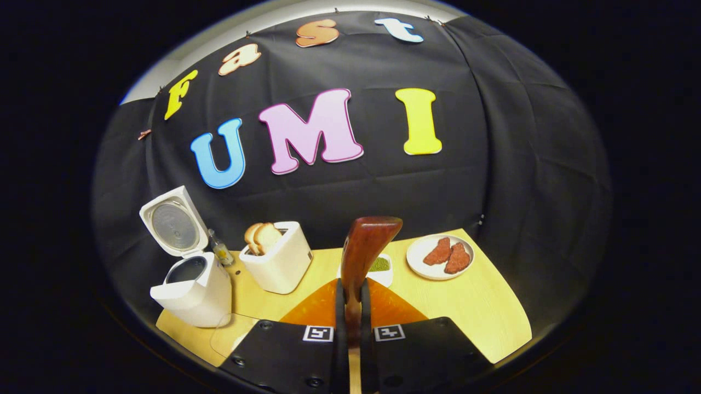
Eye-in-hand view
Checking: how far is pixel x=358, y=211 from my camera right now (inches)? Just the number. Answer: 27.1
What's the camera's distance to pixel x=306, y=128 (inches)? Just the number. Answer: 23.0
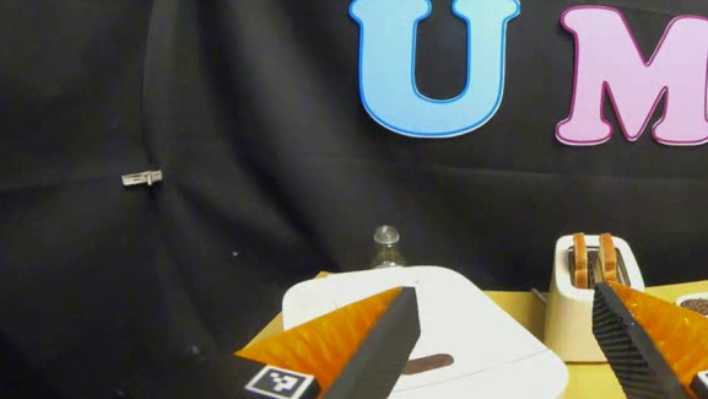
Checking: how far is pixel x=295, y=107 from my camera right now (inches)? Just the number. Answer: 31.6
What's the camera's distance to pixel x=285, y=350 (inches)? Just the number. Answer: 4.6
